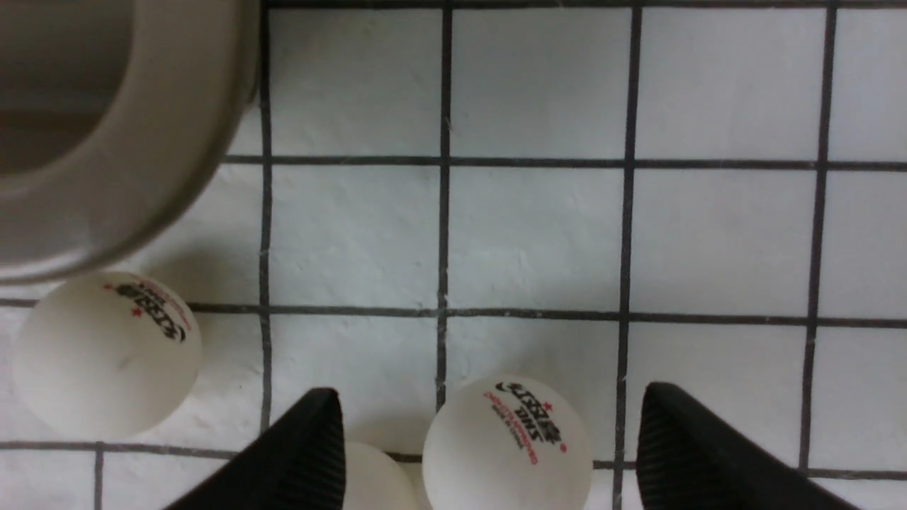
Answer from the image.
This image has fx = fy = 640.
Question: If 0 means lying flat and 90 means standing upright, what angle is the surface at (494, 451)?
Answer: 26°.

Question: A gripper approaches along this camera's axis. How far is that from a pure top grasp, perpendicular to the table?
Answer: 6°.

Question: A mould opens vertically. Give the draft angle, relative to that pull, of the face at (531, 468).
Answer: 73°.

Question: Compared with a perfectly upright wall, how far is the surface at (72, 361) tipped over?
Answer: 86°.

